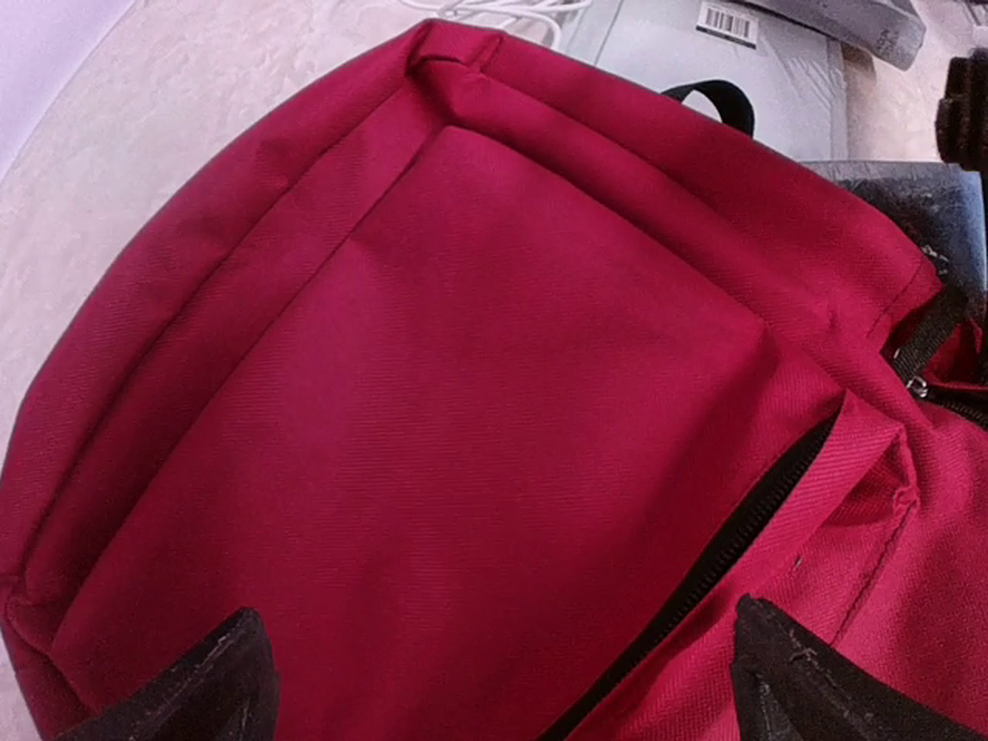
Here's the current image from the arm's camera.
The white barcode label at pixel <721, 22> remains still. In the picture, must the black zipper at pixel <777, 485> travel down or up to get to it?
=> up
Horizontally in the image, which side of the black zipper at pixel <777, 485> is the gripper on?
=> left
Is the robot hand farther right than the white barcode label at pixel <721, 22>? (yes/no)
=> No
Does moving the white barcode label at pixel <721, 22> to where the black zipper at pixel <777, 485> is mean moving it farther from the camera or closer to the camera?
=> closer
